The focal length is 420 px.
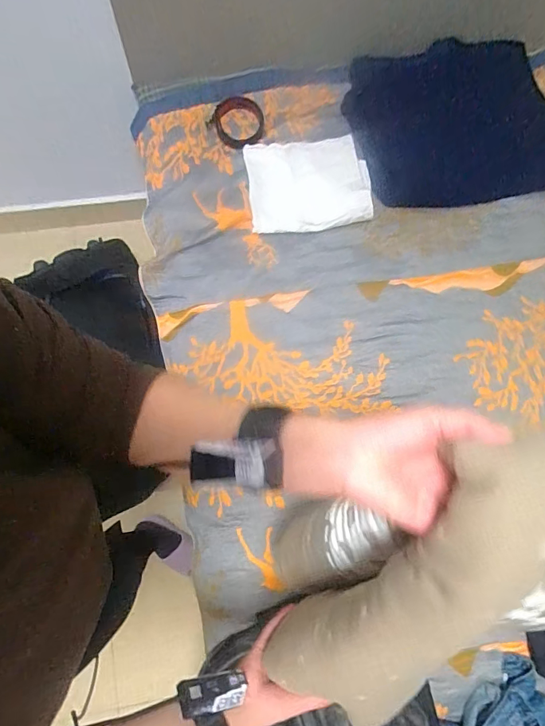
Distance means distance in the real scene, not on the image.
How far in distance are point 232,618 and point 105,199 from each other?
4.619ft

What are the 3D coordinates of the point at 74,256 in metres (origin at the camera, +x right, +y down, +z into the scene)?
(-0.578, -0.302, 1.271)

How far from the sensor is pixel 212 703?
38.1 cm

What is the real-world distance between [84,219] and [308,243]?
1.001 meters

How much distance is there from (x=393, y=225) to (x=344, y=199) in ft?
0.451

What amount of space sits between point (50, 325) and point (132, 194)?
1389mm

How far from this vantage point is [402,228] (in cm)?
104.6

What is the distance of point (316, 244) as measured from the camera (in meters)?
1.024

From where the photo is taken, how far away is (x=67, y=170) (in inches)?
56.32

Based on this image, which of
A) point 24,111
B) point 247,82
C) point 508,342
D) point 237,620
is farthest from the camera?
point 24,111

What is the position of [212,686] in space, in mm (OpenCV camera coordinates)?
(-61, 334, 390)

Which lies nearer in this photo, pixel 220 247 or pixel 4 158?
pixel 220 247

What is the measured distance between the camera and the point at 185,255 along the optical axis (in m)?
1.015

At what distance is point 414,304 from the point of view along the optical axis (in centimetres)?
99.9

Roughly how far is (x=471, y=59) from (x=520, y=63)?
0.441 feet

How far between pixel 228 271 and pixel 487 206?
0.641 metres

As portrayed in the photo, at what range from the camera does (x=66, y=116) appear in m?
1.255

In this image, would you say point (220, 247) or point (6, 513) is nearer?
point (6, 513)

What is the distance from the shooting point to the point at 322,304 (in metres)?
0.991

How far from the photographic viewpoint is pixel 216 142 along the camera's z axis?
3.590 ft

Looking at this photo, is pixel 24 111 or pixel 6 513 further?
pixel 24 111

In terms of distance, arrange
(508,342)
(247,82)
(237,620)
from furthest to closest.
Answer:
1. (247,82)
2. (508,342)
3. (237,620)

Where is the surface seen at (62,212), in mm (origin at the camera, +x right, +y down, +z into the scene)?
(-750, -525, 1573)
